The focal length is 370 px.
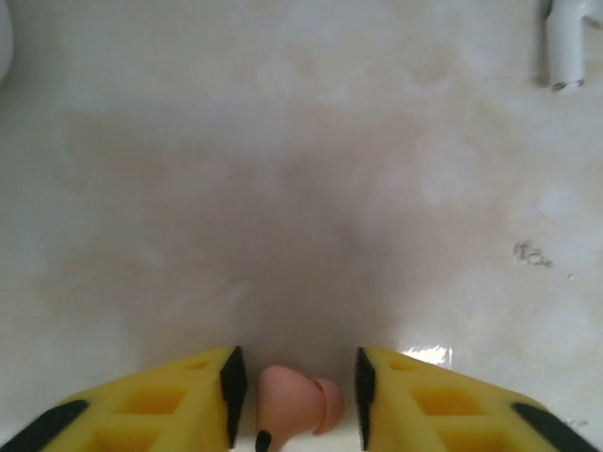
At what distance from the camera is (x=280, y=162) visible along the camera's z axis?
0.287 feet

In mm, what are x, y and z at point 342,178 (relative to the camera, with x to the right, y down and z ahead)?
(11, -12, 89)

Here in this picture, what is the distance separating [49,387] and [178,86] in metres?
0.079

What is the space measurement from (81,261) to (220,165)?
0.130 ft

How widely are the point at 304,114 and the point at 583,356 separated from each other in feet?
0.335

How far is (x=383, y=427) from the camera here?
65 mm

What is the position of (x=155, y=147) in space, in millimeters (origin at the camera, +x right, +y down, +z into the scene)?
(-32, -19, 84)

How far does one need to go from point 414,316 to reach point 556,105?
0.064 meters

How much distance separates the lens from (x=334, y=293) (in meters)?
0.093

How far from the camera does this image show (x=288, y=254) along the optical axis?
0.091m

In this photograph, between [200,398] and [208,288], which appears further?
[208,288]

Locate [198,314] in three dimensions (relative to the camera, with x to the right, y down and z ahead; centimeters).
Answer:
(-2.4, 2.1, 9.1)

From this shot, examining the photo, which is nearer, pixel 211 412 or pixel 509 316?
pixel 211 412

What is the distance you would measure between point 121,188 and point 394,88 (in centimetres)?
6.8

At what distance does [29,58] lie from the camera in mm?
79

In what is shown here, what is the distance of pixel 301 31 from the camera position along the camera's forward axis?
0.275 ft

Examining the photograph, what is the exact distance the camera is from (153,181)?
0.085 meters

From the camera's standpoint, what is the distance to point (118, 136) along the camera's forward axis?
0.272 ft

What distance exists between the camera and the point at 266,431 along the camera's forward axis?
0.082 m
